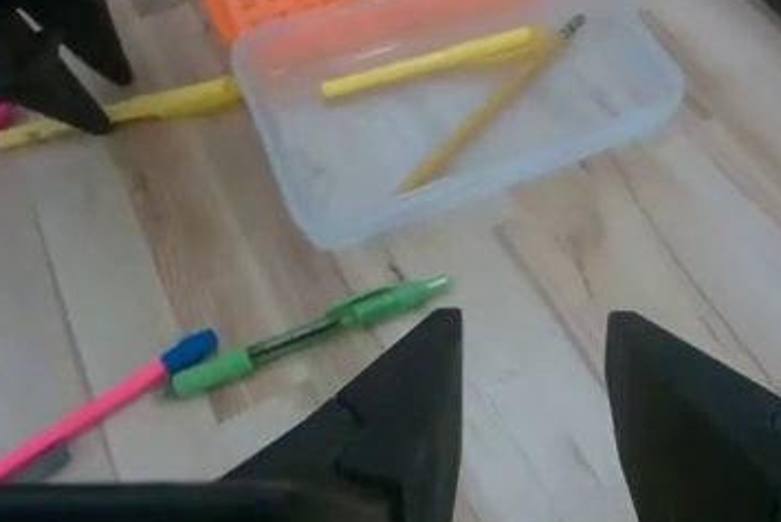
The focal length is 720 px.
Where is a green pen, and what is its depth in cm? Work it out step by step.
Pixel: (390, 300)
Endpoints: (169, 388), (450, 278)
Span in the image = √((450 − 169)² + (388 − 278)²) = 302 px
Actual span ≈ 13.5 cm
Distance = focal length × actual span ÷ span in the image = 720 × 13.5 ÷ 302 = 32.2 cm
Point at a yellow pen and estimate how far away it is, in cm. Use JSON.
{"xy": [214, 95], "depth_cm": 40.0}
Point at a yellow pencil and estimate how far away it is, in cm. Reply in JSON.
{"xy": [434, 166], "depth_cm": 38.5}
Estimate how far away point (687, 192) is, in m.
0.39
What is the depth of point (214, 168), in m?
0.38
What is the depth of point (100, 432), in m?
0.31
